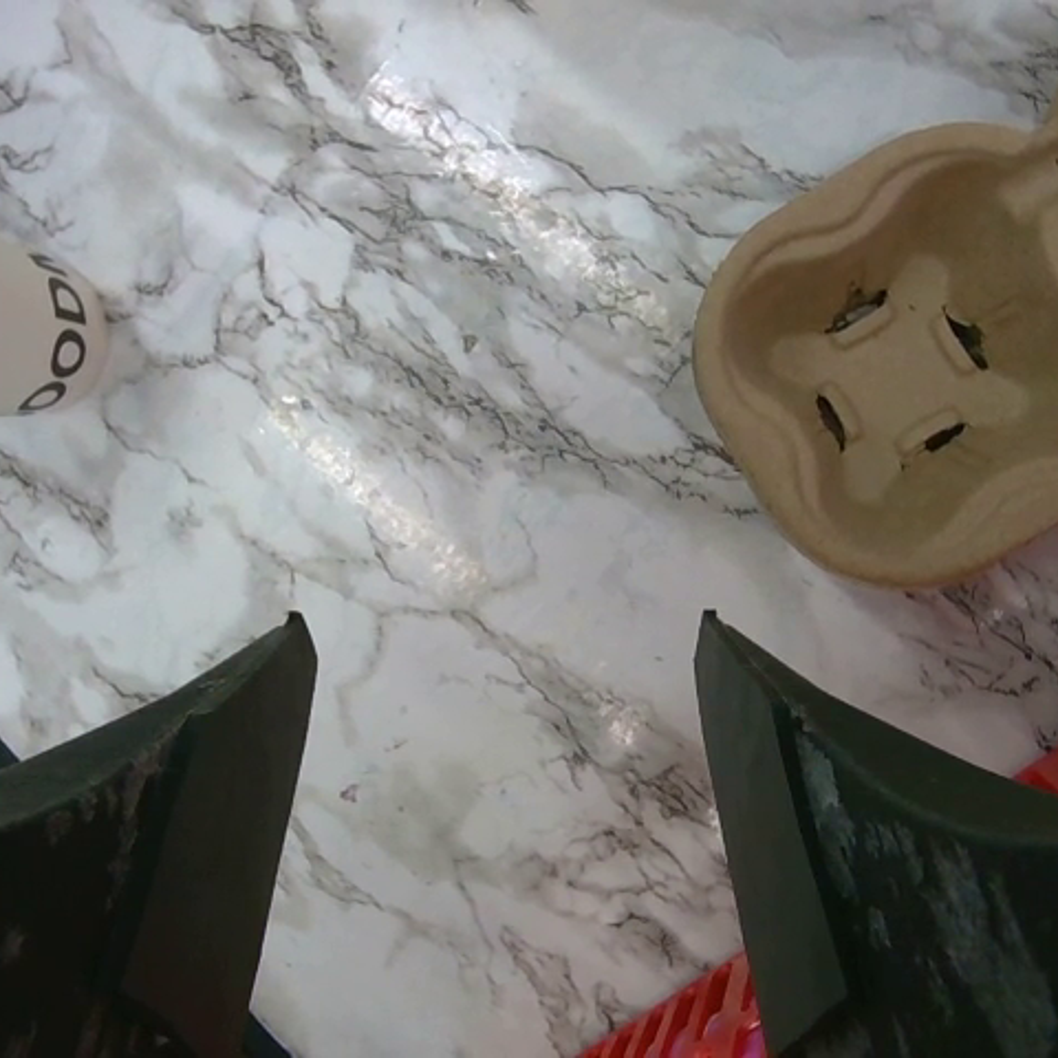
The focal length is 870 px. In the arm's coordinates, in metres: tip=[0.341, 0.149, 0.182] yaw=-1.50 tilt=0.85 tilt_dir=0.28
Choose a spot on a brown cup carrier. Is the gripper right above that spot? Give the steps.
Brown cup carrier: at (951, 347)
Going straight down, the gripper lands at: (628, 566)
Error right in the picture ≈ 0.100 m
Error up in the picture ≈ 0.068 m
Picture right, in the arm's axes = (cos(yaw), sin(yaw)) = (cos(-1.50), sin(-1.50)) = (0.071, -0.997)
Picture up, in the arm's axes = (-sin(yaw), cos(yaw)) = (0.997, 0.071)
Move = error right × picture right + error up × picture up = 0.100 × (0.071, -0.997) + 0.068 × (0.997, 0.071) = (0.075, -0.095) m
Target = tip + move = (0.341, 0.149) + (0.075, -0.095) = (0.416, 0.054) m
Length of the move = √(0.075² + (-0.095)²) = 0.121 m
Lined up (within 0.02 m)? 0.121 ≥ 0.02, so no
